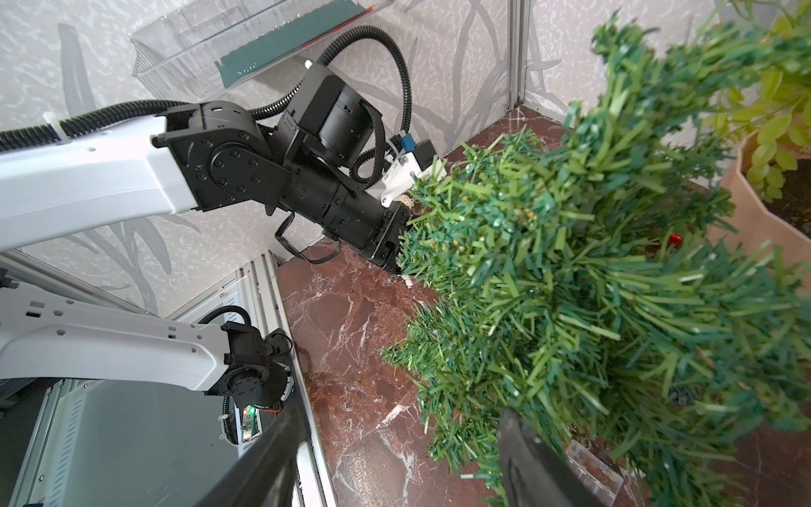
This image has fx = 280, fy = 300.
On which side, left or right, of the fingers is the potted plant near [553, 351]? -> Right
Teleop check — nudging the hand 5cm forward, would it still be short of the potted plant near [553, 351]? (Y/N) -> N
